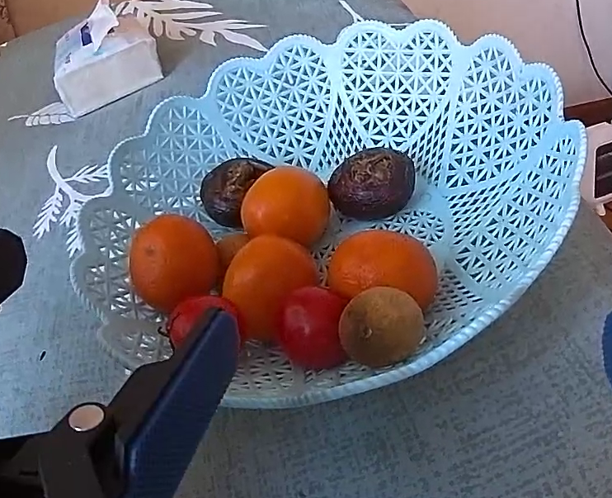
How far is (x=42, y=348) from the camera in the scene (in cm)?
23.1

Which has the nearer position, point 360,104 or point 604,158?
point 360,104

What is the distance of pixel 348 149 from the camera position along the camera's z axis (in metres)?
0.275

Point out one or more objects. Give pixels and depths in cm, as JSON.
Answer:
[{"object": "basket", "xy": [421, 96], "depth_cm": 25.3}]

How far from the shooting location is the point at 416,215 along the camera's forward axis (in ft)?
0.755

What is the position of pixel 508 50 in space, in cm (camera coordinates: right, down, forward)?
(9.0, -8.9, 20.4)

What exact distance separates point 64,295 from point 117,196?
68 millimetres

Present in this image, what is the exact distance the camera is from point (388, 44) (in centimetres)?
25.7

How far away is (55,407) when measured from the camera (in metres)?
0.204

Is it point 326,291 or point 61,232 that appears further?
point 61,232

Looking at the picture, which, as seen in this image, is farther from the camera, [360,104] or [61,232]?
[61,232]

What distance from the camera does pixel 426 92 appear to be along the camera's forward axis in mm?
251

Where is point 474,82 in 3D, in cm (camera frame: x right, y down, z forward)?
(8.1, -8.1, 22.8)

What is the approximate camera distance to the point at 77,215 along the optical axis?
21.4cm

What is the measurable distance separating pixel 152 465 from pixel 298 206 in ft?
0.481

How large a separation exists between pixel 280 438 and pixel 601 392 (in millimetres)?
113

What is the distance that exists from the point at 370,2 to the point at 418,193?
12.36 inches

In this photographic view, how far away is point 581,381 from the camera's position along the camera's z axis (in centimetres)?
15.3
